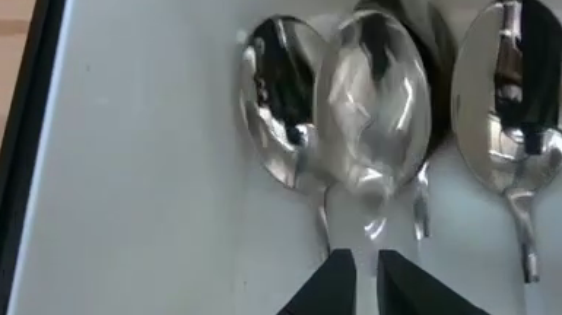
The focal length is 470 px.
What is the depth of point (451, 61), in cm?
13.8
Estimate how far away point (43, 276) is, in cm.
9.6
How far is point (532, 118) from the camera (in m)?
0.117
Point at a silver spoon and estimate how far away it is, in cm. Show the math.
Position in the image: (371, 85)
Opposite edges: (372, 10), (372, 209)
Apparent size = 209 − 10 = 199 px
Physical size ≈ 5.5 cm
Distance = focal length × physical size ÷ apparent size = 470 × 5.5 ÷ 199 = 13.0 cm
